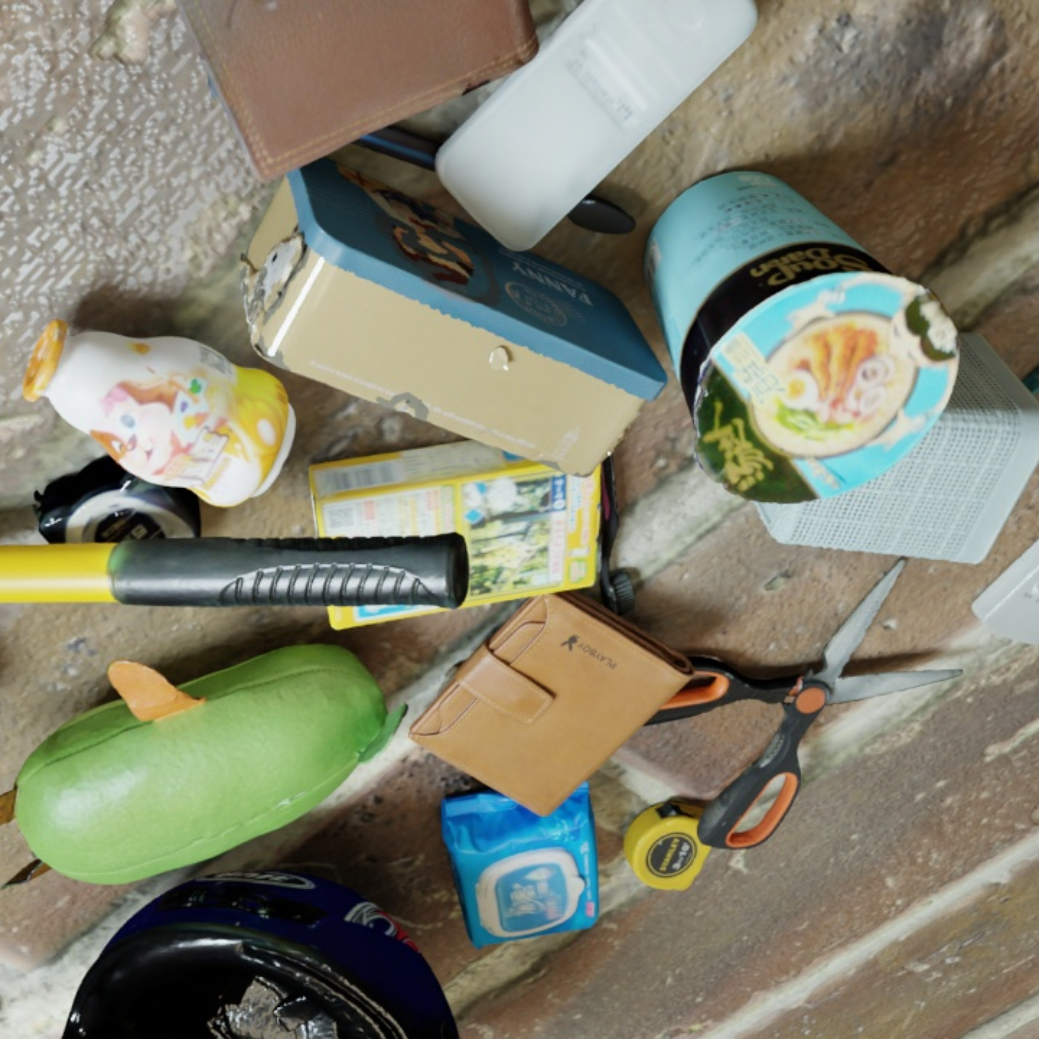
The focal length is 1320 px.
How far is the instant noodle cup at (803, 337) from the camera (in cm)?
55.8
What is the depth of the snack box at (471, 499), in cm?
65.9
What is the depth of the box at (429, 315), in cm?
55.1
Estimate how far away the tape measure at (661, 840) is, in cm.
87.4
